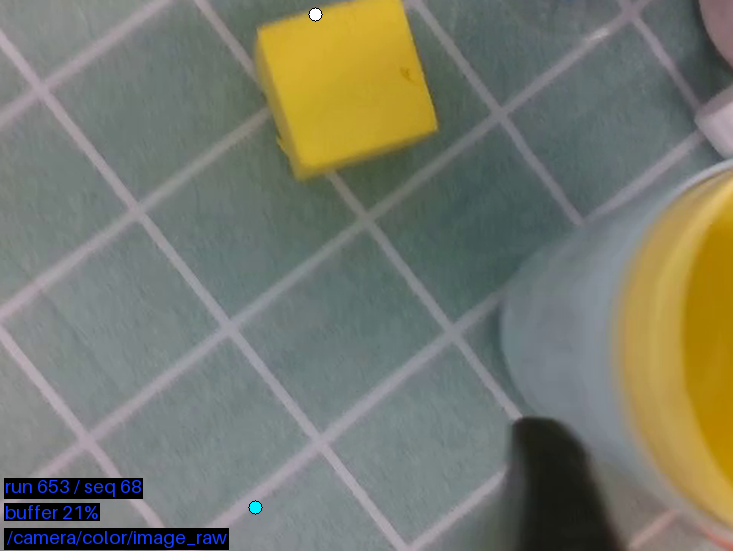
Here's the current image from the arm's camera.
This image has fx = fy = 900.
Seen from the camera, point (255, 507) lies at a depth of 25 cm.
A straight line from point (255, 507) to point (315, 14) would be 13 cm long.
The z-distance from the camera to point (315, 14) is 22 cm.
